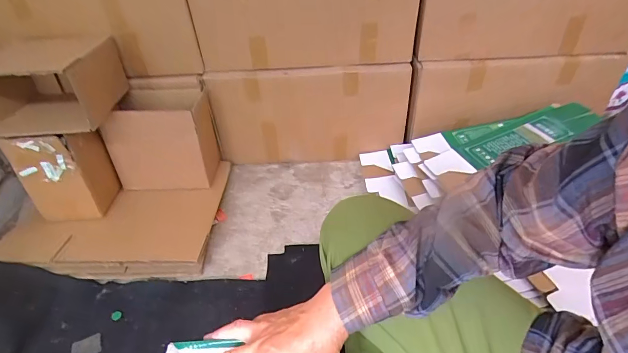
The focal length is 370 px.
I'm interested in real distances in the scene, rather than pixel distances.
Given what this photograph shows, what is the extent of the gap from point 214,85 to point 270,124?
0.213 metres

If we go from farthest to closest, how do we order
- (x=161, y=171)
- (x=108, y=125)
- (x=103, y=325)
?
(x=161, y=171)
(x=108, y=125)
(x=103, y=325)

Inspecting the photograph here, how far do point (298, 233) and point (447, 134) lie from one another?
1.711 ft

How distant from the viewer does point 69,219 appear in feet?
3.216

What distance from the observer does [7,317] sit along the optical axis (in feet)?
2.569

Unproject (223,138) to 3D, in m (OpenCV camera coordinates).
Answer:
(-0.289, -0.121, 1.188)

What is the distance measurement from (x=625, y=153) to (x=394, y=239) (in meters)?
0.199

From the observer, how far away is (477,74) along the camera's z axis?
1065mm

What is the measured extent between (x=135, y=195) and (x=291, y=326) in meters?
0.867

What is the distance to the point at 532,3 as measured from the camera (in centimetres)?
94.7

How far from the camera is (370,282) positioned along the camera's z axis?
352 millimetres

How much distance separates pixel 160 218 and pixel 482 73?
988mm

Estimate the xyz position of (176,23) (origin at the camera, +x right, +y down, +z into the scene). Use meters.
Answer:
(-0.356, -0.396, 0.967)

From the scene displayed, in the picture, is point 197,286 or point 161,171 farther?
point 161,171

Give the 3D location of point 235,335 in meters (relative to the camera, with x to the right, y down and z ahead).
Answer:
(-0.084, 0.172, 0.403)

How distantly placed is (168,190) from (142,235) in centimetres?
15.8

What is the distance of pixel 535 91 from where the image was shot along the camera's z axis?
1.094m

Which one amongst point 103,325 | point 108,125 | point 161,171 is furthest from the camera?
point 161,171

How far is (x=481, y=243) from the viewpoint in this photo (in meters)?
0.341

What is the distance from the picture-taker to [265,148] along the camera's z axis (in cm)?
124.0

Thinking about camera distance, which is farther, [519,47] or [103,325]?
[519,47]

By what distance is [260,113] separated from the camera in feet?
3.738

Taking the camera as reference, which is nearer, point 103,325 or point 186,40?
point 103,325
